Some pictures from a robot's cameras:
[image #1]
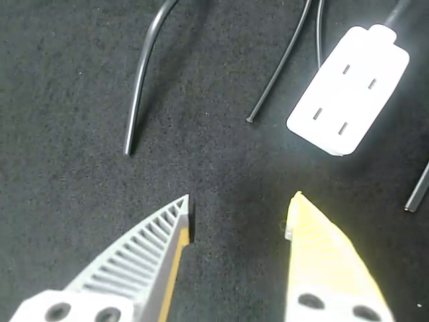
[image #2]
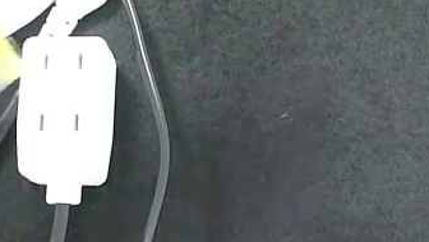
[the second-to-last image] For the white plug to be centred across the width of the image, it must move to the left.
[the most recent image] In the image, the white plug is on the left.
